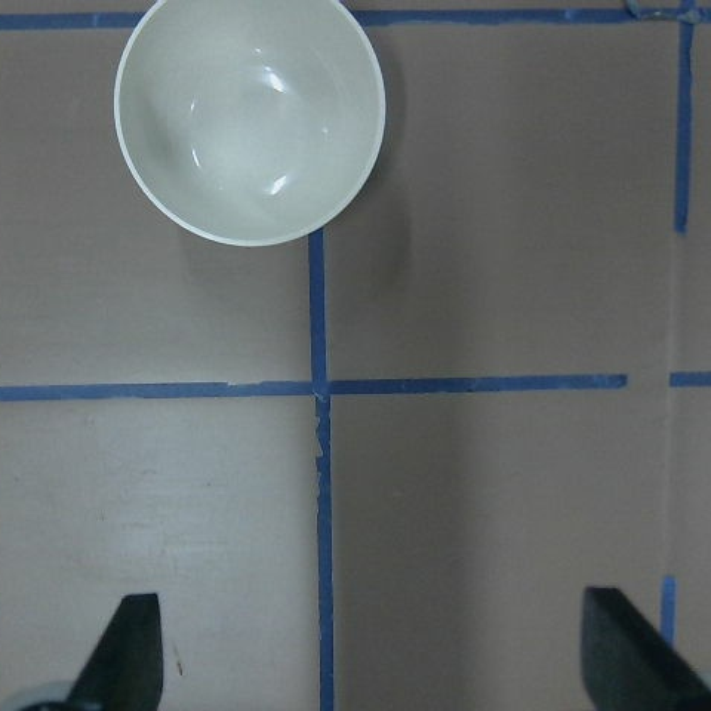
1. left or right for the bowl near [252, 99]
left
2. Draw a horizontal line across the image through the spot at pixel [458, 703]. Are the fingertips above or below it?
above
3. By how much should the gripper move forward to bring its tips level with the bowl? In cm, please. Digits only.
30.5
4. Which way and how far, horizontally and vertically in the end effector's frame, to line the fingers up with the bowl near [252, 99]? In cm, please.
5.4 left; 19.0 up
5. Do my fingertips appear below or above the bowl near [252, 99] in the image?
below
